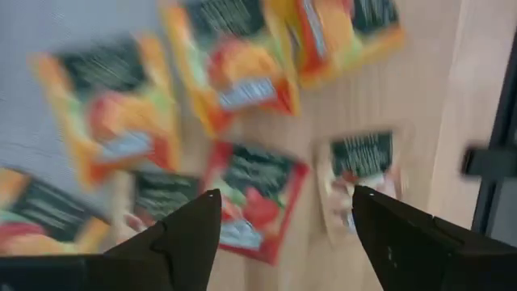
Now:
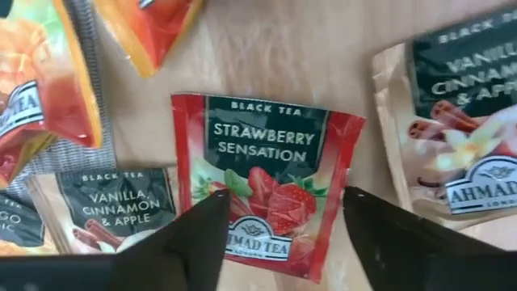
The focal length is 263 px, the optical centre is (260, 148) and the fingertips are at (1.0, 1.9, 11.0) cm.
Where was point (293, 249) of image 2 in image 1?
[263, 241]
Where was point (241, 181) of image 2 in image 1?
[241, 195]
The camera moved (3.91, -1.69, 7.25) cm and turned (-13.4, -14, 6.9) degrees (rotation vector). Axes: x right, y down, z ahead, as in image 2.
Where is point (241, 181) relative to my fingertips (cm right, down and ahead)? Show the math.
Match in image 1: (241, 195)
Lens distortion: small
Without the rotation = (241, 195) rotated by (13.4, 14, -6.9) degrees = (308, 131)
Disparity in x = 308 - 241 = 67 px
Pixels from centre = 308 - 260 = 48 px
Depth = (focal length · move right - pixels from centre · move ahead) / disparity = (263 · 3.91 - 48 · 7.25) / 67 = (1028.33 - 348) / 67 = 680.33 / 67 = 10.2 cm
Right of the camera = (x - centre x) · depth / focal length = (241 - 260) · 10.2 / 263 = -0.7 cm
Down from the camera = (y - centre y) · depth / focal length = (181 - 148) · 10.2 / 263 = 1.3 cm
Offset = (right, down, depth) - fingertips = (-0.7, 1.3, 10.2) - (1.0, 1.9, 11.0) = (-1.7, -0.6, -0.8) cm
Between the fingers? yes
